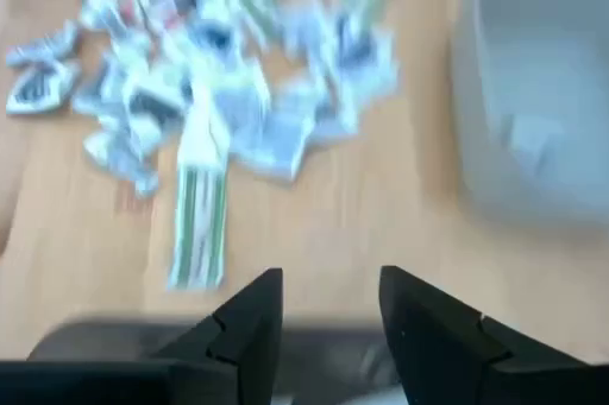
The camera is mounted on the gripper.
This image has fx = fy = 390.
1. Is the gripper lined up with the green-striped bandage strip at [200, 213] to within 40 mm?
no
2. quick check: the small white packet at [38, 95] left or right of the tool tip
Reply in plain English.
Looks like left.
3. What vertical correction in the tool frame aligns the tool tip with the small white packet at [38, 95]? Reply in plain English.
Shift 40 mm up to line up.
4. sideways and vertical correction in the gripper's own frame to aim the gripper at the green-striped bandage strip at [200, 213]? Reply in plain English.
To line the gripper up with the green-striped bandage strip at [200, 213] in its own frame, it should move 74 mm left and 33 mm down.
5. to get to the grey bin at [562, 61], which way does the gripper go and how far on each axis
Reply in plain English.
It's 205 mm right, 65 mm up and 239 mm forward.
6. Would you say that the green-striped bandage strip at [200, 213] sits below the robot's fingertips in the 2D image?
No.
